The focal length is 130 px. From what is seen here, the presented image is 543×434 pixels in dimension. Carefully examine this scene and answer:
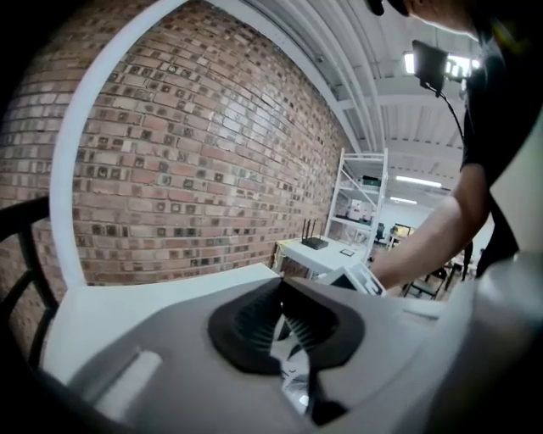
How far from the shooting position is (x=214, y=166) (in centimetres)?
60.9

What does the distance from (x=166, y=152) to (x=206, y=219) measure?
0.39 metres

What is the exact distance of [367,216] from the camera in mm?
1832

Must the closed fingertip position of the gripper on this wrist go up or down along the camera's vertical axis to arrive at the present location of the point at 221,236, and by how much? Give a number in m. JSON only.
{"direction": "down", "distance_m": 0.069}

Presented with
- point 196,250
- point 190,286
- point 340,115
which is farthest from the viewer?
point 340,115

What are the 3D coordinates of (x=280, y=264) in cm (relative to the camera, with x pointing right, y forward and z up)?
(5.8, 105.0, -41.6)

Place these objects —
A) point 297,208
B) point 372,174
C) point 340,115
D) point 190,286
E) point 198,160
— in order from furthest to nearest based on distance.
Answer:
point 372,174, point 340,115, point 297,208, point 198,160, point 190,286

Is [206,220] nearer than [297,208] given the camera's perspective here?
Yes

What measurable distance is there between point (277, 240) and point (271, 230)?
4.71 inches

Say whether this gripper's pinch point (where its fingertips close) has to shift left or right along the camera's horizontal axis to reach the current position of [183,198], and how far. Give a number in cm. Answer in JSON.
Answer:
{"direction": "left", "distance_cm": 44.3}

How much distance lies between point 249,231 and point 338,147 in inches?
64.16

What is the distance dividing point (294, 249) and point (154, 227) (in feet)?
2.90

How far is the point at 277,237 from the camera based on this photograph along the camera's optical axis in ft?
3.49

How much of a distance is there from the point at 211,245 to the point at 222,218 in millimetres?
172

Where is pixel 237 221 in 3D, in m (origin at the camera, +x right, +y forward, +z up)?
(-0.222, 0.777, -0.038)

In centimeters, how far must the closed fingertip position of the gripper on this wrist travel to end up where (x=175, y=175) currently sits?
64.6

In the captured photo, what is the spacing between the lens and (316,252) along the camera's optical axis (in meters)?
0.97

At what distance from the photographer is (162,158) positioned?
0.43 metres

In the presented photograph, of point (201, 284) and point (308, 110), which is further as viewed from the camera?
point (308, 110)

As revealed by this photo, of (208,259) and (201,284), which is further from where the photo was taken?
(208,259)

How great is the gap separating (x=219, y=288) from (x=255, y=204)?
56.1cm

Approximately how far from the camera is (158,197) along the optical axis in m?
0.46

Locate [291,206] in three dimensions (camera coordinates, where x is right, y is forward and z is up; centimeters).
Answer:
(15.5, 110.2, 8.0)

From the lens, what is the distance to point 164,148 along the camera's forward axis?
42.7 centimetres

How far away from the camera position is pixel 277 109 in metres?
0.78

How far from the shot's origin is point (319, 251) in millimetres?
996

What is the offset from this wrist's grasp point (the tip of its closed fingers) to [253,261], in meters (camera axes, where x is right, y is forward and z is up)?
(-0.163, 0.822, -0.297)
